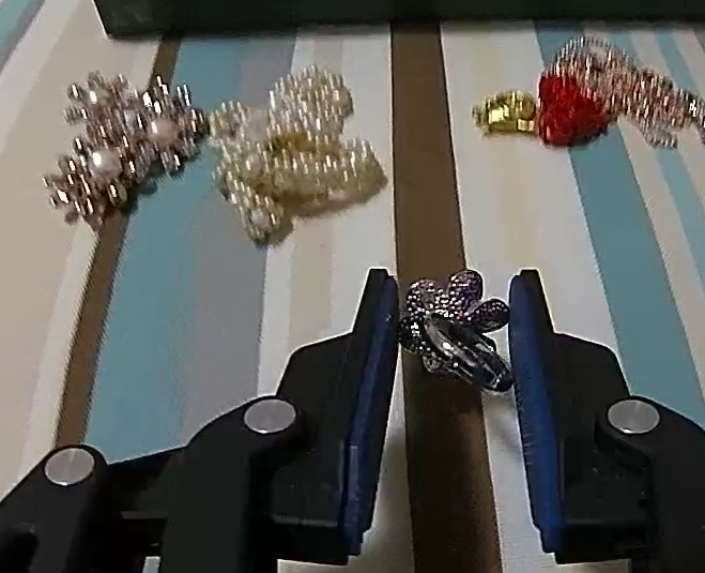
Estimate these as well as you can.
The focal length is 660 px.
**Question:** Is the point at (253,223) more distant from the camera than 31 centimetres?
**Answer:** No.

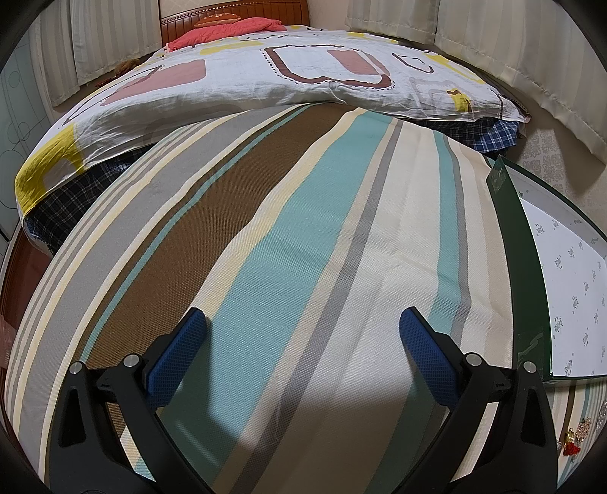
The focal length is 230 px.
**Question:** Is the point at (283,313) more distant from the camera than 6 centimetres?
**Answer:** Yes.

